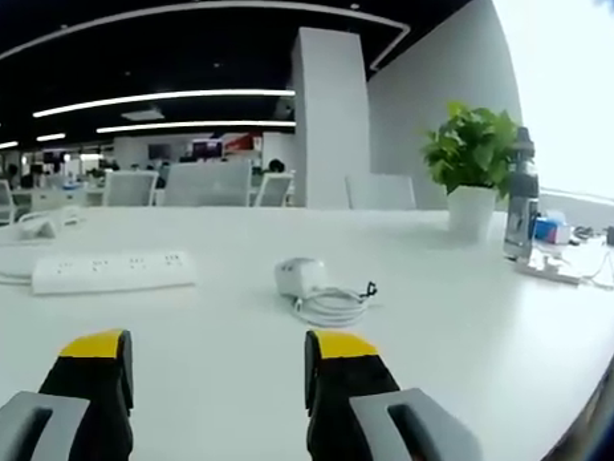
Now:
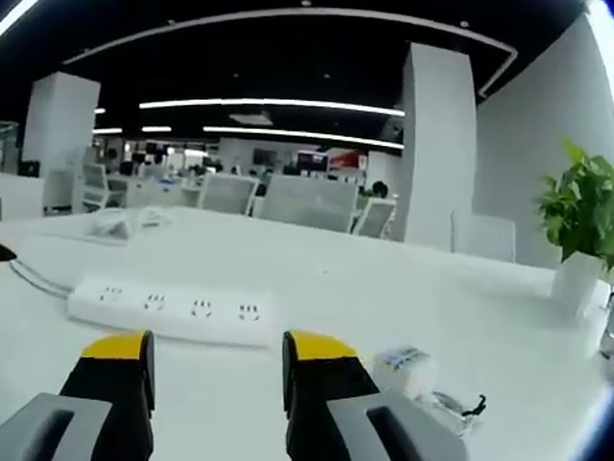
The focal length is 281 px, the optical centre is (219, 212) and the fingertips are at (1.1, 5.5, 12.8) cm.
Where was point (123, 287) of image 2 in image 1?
[73, 261]
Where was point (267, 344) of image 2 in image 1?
[193, 281]
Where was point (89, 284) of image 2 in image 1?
[44, 265]
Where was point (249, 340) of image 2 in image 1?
[179, 281]
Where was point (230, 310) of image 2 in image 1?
[159, 260]
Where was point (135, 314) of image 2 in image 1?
[87, 279]
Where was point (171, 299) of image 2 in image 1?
[113, 262]
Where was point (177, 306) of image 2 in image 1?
[118, 265]
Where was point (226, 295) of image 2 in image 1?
[153, 253]
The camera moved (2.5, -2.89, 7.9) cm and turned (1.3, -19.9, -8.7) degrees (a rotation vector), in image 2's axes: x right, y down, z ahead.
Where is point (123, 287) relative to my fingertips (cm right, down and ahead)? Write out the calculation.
Same point in image 1: (73, 261)
Lens distortion: too large to triangulate
Depth: about 26.7 cm
Right of the camera: about -9.7 cm
Down from the camera: about 7.6 cm
From the fingertips = (right, down, depth) - fingertips = (-9.7, 7.6, 26.7) - (1.1, 5.5, 12.8) = (-10.8, 2.1, 13.9) cm
Would the fingertips close on that exact spot? no
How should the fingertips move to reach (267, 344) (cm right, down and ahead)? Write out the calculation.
Same point in image 1: (193, 281)
Lens distortion: too large to triangulate
Depth: about 24.0 cm
Right of the camera: about 4.4 cm
Down from the camera: about 12.3 cm
From the fingertips = (right, down, depth) - fingertips = (4.4, 12.3, 24.0) - (1.1, 5.5, 12.8) = (3.3, 6.8, 11.2) cm
Would the fingertips close on that exact spot? no
